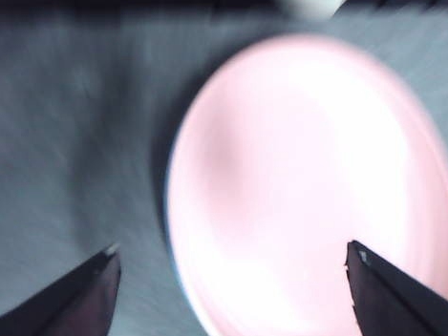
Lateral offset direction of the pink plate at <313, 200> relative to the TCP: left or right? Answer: Going by the photo, right.
